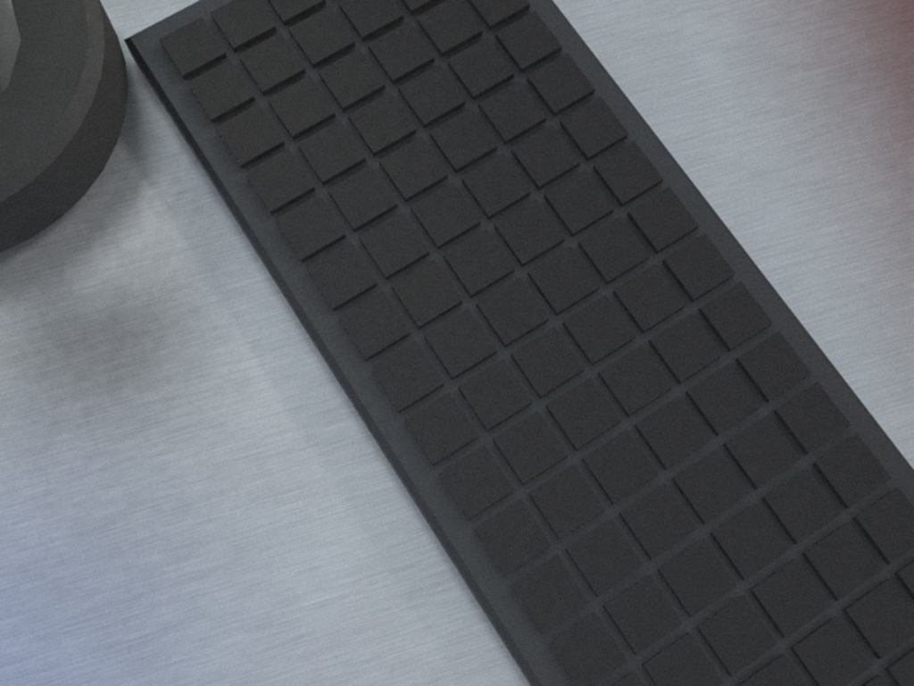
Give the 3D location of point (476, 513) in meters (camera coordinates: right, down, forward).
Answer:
(0.006, 0.049, 0.318)

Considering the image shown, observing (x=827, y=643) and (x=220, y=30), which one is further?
(x=220, y=30)

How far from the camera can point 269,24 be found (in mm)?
365

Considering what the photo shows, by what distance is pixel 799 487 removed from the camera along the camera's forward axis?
32.2 centimetres

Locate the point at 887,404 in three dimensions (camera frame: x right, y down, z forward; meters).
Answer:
(0.136, 0.019, 0.347)

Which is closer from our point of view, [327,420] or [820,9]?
[327,420]

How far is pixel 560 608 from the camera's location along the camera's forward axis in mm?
310

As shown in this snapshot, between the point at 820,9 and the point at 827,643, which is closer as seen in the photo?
the point at 827,643

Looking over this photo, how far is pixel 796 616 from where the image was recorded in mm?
311

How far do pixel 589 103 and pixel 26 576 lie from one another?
0.228m

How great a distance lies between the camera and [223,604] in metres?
0.326

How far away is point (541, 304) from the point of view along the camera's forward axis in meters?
0.340

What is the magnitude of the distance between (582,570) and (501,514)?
0.028m

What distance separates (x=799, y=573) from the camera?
31.4cm

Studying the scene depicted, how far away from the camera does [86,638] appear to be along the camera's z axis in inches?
12.69

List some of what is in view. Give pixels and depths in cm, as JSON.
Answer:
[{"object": "keyboard", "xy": [552, 341], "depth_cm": 33.4}]

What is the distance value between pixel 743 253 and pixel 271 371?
0.153 metres
